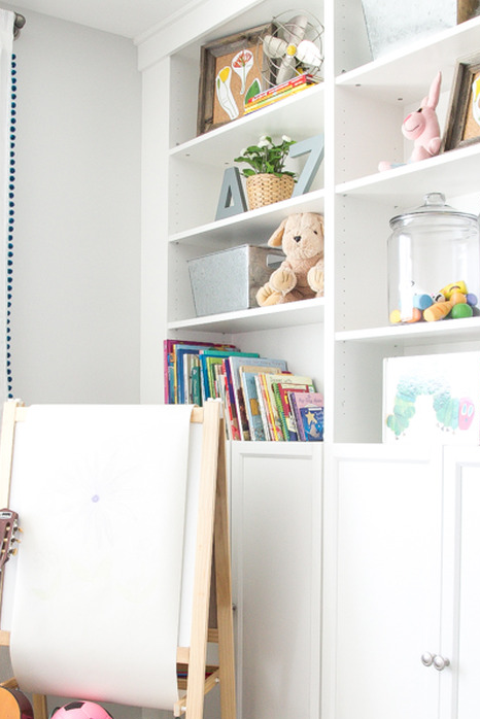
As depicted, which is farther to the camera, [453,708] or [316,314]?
[316,314]

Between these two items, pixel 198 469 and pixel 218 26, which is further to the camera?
pixel 218 26

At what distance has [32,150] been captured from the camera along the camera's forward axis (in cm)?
302

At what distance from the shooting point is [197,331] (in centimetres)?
318

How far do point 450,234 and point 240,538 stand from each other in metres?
1.07

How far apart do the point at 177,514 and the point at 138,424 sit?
0.26 metres

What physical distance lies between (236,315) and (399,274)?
63cm

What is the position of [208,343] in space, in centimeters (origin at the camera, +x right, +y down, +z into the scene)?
(-11, -5, 312)

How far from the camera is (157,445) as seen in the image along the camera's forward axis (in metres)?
2.23

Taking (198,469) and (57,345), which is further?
(57,345)

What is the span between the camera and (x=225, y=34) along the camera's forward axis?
306cm

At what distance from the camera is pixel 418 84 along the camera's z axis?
2.45 meters

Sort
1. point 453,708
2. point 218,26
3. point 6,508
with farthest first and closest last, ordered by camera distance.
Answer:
point 218,26 > point 6,508 > point 453,708

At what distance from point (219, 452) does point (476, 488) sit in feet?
2.25

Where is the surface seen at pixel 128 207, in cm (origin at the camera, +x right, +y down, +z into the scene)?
(-42, -56, 327)

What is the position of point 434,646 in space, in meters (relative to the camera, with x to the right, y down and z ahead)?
(0.46, 0.68, 1.98)

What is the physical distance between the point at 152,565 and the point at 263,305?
948mm

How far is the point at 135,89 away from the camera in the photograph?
3322 millimetres

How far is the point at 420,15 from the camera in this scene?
2283 mm

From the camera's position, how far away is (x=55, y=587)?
7.30 feet

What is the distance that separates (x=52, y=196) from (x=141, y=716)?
192cm

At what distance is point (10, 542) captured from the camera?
225 centimetres

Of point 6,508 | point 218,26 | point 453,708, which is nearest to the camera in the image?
point 453,708
